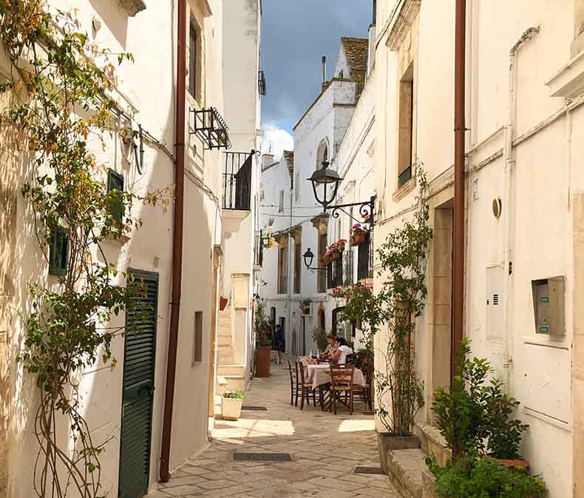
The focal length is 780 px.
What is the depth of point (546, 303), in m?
4.773
